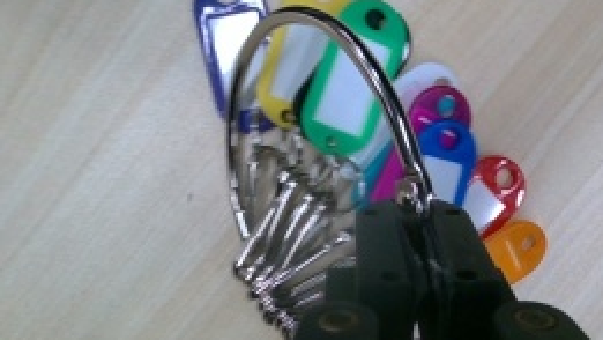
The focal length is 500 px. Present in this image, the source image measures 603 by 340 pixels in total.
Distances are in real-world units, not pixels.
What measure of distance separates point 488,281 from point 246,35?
0.360 feet

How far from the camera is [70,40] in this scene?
0.518 feet

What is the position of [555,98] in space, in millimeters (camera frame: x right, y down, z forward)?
(85, -24, 160)

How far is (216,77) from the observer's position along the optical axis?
0.517 ft

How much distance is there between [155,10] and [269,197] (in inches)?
2.53

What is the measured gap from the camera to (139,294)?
16.4 cm

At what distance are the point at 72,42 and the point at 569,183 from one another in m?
0.163

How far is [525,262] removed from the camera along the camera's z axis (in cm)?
15.6

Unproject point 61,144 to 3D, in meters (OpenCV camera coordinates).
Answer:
(-0.071, -0.007, 0.160)

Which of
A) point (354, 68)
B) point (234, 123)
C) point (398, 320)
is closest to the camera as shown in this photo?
point (398, 320)

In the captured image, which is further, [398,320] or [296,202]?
[296,202]

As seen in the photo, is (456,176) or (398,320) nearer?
(398,320)

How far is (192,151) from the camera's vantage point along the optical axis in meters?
0.161

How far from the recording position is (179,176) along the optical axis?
6.34 inches

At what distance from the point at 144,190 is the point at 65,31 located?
5.1 centimetres

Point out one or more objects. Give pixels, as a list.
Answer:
- ring [333, 79]

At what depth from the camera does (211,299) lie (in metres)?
0.164

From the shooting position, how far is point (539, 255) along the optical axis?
0.515 ft
